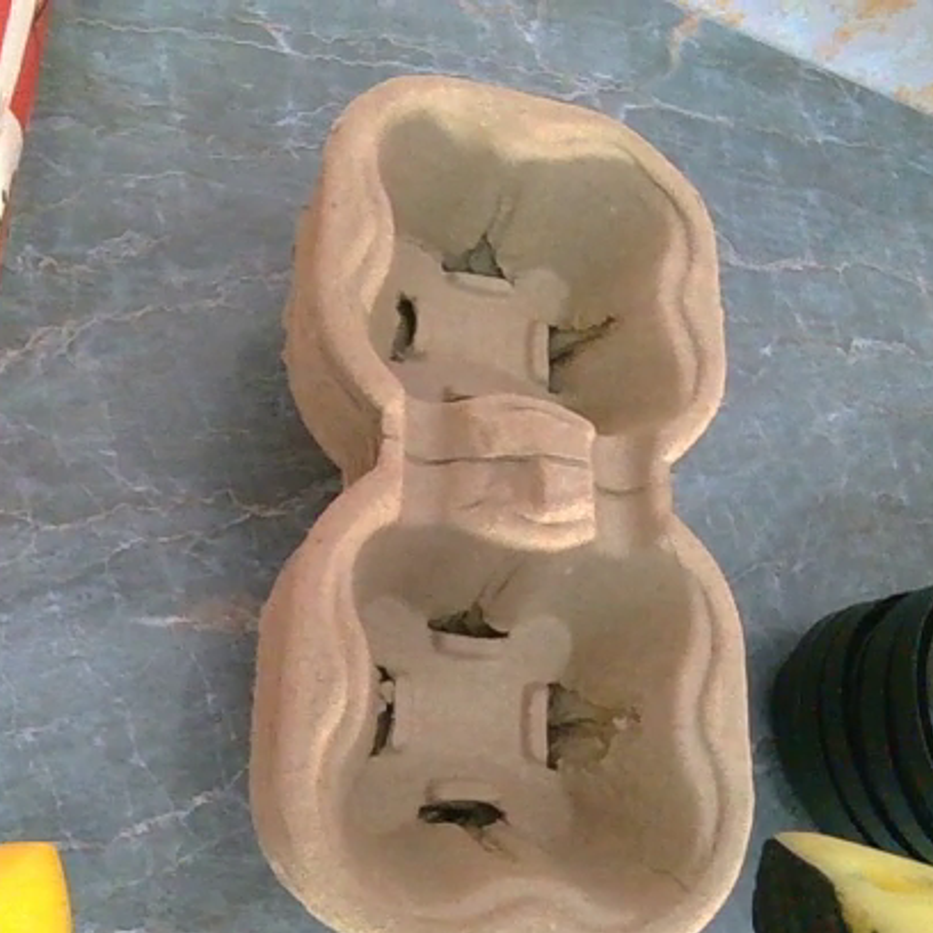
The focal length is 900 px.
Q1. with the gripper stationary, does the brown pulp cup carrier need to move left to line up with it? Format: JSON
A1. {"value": true}

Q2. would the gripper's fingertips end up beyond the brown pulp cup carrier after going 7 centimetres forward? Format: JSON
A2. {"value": false}

